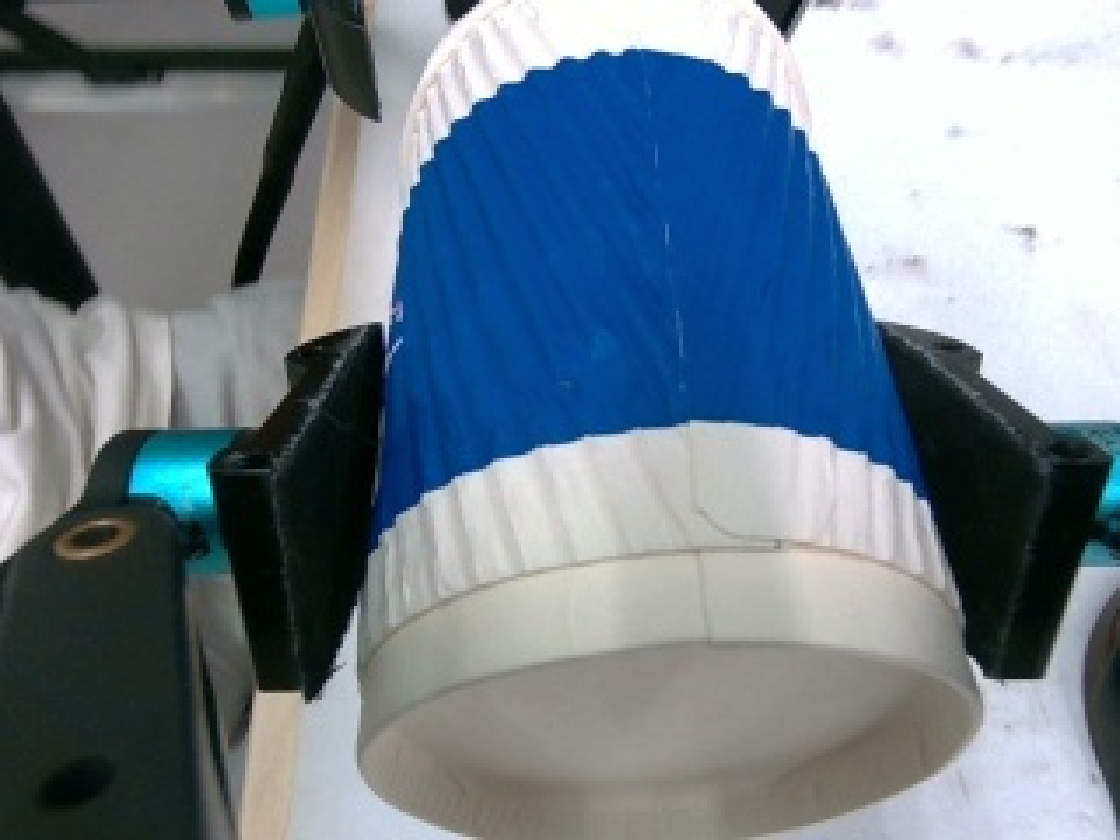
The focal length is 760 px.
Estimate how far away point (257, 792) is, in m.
0.183
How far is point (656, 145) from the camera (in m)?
0.092
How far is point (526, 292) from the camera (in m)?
0.084
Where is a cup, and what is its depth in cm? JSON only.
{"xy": [645, 351], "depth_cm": 7.7}
